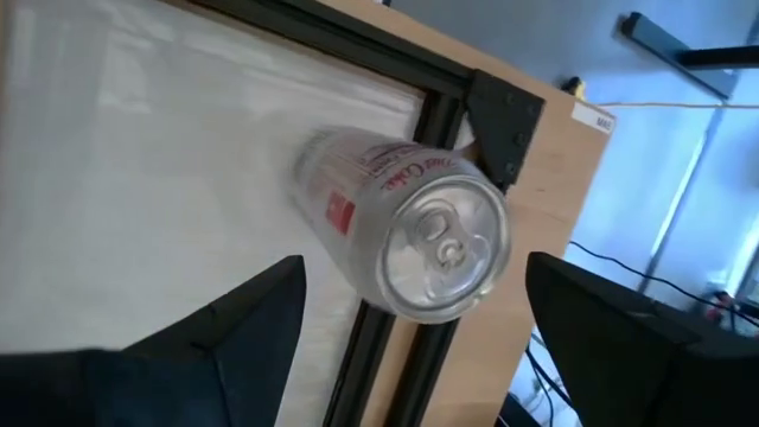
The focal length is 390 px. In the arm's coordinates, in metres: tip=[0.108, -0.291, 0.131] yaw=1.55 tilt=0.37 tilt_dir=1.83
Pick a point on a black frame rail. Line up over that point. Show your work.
Black frame rail: pixel (463, 89)
Where the gripper would land: (406, 268)
Error right in the picture ≈ 0.089 m
Error up in the picture ≈ 0.058 m
Picture right, in the arm's axes = (cos(yaw), sin(yaw)) = (cos(1.55), sin(1.55)) = (0.021, 1.000)
Picture up, in the arm's axes = (-sin(yaw), cos(yaw)) = (-1.000, 0.021)
Move = error right · picture right + error up · picture up = 0.089 · (0.021, 1.000) + 0.058 · (-1.000, 0.021) = (-0.056, 0.090) m
Target = tip + move = (0.108, -0.291) + (-0.056, 0.090) = (0.052, -0.201) m
Distance to move = √((-0.056)² + 0.090²) = 0.106 m
Lined up already (within 0.02 m)? 0.106 ≥ 0.02, so no
